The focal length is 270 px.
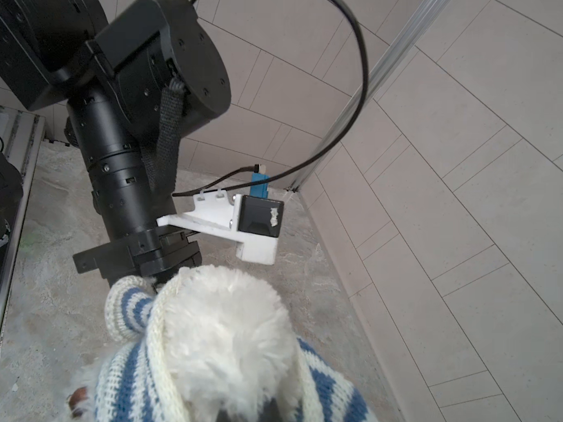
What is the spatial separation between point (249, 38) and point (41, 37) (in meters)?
0.546

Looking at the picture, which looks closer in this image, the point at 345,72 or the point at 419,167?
the point at 419,167

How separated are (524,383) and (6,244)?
872 millimetres

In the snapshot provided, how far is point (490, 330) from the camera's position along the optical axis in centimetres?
55.0

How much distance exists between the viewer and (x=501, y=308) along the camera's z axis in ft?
1.789

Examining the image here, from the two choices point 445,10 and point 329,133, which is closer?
point 445,10

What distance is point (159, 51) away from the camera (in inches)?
6.13

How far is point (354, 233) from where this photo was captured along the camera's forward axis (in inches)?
31.60

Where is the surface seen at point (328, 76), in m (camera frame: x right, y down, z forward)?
(0.112, -0.320, 0.768)

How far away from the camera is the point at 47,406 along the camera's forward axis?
292mm

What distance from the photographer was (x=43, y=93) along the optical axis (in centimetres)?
16.0

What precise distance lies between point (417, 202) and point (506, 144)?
0.174 meters

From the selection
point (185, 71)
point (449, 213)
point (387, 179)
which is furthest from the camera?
point (387, 179)

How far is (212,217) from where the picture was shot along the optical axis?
0.202 metres

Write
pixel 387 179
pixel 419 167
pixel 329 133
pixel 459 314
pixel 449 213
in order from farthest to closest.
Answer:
1. pixel 329 133
2. pixel 387 179
3. pixel 419 167
4. pixel 449 213
5. pixel 459 314

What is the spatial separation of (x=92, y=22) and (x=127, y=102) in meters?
0.066

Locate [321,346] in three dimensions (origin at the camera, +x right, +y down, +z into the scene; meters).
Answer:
(0.085, 0.283, 0.604)

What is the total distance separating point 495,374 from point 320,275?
37.7 centimetres

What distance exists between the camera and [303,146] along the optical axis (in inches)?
35.66

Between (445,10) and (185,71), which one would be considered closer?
(185,71)

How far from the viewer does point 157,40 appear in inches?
6.11

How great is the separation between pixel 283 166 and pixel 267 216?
75.2cm

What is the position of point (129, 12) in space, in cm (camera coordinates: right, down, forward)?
(-8.4, -10.2, 15.0)
